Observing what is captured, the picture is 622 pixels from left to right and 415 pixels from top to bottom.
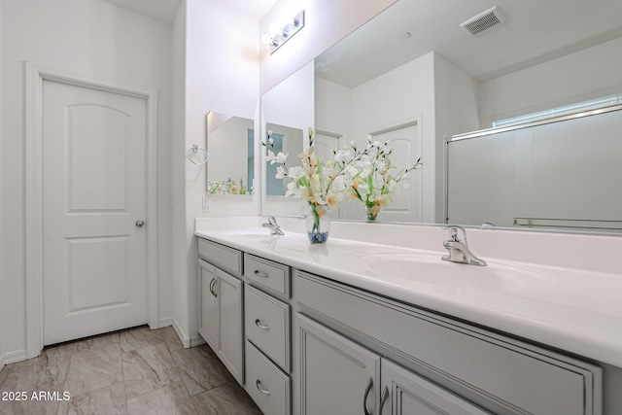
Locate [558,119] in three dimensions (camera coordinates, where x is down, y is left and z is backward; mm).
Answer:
(-267, -748, -832)

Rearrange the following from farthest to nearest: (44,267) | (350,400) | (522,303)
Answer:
(44,267)
(350,400)
(522,303)

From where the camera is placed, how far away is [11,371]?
1.67 m

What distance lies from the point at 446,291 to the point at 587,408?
24cm

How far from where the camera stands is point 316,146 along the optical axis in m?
1.73

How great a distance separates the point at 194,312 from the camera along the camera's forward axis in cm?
200

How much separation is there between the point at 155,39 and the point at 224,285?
221 centimetres

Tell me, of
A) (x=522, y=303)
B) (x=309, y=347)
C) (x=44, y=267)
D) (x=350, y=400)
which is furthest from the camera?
(x=44, y=267)

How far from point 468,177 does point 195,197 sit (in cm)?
176

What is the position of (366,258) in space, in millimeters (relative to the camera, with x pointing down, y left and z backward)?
(185, -205, -1008)

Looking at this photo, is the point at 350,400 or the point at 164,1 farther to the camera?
the point at 164,1

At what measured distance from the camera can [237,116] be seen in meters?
2.25

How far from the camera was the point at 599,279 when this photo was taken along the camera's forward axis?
2.24 ft

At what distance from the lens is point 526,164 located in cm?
90

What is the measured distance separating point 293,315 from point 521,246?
78 cm

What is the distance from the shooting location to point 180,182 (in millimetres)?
2102

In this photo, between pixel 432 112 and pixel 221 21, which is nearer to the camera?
pixel 432 112

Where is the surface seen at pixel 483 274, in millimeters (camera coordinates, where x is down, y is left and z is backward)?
(196, -504, -804)

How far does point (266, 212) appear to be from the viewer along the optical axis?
2283 mm

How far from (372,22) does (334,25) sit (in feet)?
1.11

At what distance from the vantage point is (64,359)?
5.95ft

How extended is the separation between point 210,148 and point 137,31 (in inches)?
47.5

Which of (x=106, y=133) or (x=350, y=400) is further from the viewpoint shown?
(x=106, y=133)
